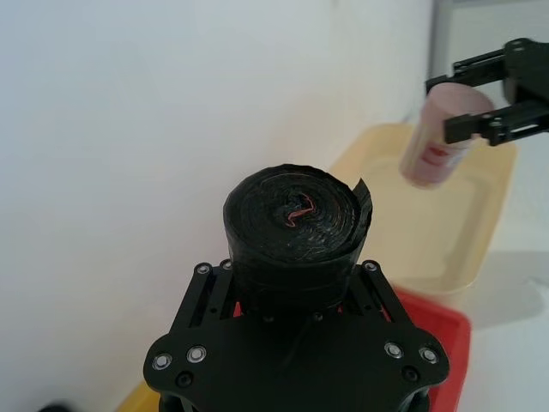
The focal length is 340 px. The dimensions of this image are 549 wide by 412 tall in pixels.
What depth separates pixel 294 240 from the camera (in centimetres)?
10.4

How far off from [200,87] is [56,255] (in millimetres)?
190

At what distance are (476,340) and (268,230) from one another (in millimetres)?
417

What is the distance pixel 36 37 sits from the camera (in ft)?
0.671

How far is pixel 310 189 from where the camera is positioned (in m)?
0.116

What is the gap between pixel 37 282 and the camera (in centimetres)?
23.1

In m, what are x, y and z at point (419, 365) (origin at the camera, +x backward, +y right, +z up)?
(-0.100, 0.044, -0.047)

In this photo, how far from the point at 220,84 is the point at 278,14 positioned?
0.109 m

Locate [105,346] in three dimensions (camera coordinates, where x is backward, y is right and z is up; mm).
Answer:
(-286, -143, -119)

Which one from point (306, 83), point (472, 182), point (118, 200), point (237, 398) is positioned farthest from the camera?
point (472, 182)

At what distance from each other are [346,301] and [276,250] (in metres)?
0.054

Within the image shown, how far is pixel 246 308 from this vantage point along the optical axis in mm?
130

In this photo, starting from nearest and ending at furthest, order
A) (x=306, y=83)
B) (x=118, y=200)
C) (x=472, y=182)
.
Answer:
(x=118, y=200) → (x=306, y=83) → (x=472, y=182)

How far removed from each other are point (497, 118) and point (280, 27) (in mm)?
257

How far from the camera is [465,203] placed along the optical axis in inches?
21.52

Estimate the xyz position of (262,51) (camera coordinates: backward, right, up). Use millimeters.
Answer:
(-372, -12, 172)

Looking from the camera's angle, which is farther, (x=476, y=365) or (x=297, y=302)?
(x=476, y=365)

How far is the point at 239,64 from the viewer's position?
35.4 cm

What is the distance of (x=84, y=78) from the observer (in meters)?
0.233

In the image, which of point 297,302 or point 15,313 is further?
point 15,313

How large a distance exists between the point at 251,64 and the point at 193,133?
4.21 inches

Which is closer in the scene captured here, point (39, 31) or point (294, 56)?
point (39, 31)

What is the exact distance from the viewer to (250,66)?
36.6 centimetres
